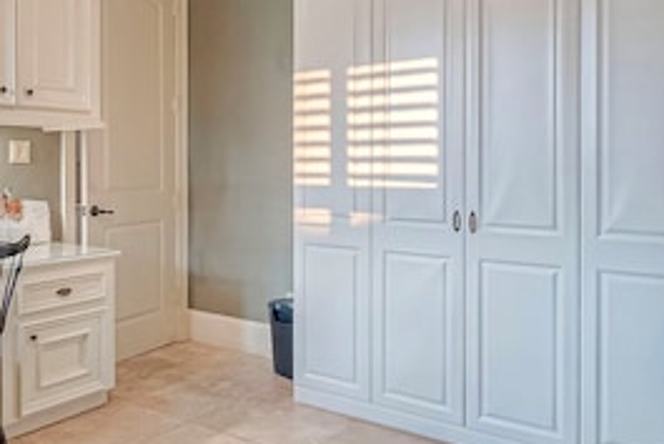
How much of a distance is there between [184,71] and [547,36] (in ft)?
7.87

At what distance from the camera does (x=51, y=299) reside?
274 centimetres

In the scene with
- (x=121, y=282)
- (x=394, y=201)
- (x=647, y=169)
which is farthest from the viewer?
(x=121, y=282)

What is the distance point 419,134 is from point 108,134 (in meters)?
1.87

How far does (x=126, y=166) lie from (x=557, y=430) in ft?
8.65

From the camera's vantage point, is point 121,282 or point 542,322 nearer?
point 542,322

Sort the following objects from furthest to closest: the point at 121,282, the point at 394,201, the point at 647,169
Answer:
the point at 121,282 > the point at 394,201 > the point at 647,169

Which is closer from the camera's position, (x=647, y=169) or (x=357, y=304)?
(x=647, y=169)

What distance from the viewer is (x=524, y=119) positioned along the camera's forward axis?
271cm

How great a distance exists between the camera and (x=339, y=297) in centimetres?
319

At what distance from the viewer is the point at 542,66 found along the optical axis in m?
2.67

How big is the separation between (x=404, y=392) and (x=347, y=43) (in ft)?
5.37

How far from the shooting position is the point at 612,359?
2626 mm

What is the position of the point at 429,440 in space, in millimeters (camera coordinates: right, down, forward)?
(395, 950, 2988)

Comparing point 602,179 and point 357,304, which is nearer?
point 602,179

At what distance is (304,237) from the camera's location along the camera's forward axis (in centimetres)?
325

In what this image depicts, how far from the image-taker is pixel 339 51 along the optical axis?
308cm

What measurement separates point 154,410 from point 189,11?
2591mm

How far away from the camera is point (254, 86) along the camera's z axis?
3.96 m

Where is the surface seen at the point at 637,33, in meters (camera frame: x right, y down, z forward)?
(1.07, -0.69, 2.50)

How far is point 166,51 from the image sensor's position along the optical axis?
4.05 m

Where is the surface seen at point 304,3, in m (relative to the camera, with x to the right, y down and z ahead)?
(-0.16, -1.10, 3.17)

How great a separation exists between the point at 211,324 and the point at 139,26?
200 cm
